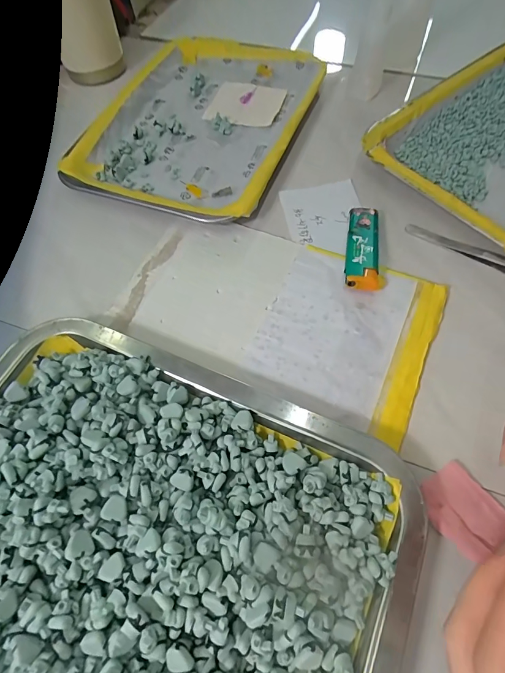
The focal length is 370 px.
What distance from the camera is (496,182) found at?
31.8 centimetres

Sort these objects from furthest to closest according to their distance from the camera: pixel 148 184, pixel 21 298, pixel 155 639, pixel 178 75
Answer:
pixel 178 75 → pixel 148 184 → pixel 21 298 → pixel 155 639

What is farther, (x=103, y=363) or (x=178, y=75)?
(x=178, y=75)

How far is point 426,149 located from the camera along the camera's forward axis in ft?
1.11

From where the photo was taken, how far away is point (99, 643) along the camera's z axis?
6.46 inches

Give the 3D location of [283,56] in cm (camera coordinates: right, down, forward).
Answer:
(3.4, -31.1, 41.5)

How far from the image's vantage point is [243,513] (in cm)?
18.5

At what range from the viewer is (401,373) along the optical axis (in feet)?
0.78

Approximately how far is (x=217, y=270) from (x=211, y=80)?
265 mm

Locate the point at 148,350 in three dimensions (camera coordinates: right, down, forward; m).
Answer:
(-0.066, 0.009, 0.236)

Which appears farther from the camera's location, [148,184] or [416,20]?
[416,20]

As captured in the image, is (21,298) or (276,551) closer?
(276,551)

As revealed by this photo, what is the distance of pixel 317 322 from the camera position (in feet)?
0.84

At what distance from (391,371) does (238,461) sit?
0.11 meters

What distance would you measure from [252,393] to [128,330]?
106 millimetres

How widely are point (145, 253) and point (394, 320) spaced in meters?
0.19

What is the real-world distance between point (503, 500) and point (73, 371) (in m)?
0.25

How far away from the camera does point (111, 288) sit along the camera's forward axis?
0.28m

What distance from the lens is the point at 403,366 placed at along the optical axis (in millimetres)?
241

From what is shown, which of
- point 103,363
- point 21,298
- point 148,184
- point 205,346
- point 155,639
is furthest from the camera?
point 148,184

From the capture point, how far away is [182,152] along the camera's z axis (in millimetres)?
359

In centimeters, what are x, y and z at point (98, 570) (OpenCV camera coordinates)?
(-7.3, 11.0, 17.7)

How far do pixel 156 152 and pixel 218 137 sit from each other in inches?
2.42
